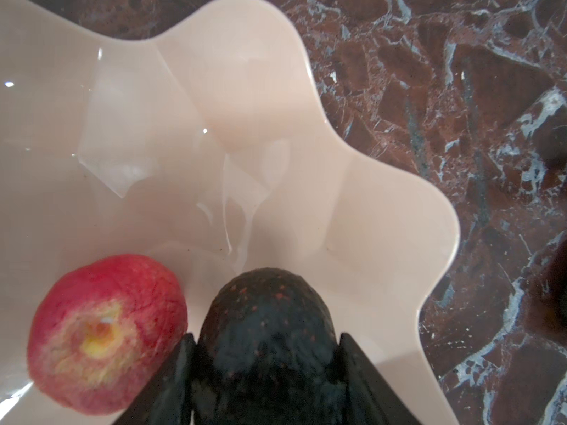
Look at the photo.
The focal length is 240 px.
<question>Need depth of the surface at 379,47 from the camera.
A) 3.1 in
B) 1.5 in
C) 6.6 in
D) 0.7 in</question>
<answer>C</answer>
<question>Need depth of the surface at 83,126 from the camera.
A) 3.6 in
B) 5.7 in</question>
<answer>A</answer>
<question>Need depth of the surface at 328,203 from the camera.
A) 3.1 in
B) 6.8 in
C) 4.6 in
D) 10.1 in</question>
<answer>C</answer>
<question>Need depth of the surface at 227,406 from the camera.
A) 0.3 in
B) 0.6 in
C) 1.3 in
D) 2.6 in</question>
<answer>D</answer>
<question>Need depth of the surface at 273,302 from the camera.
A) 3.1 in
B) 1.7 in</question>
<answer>A</answer>
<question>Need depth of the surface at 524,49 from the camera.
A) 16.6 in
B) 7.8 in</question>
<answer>B</answer>
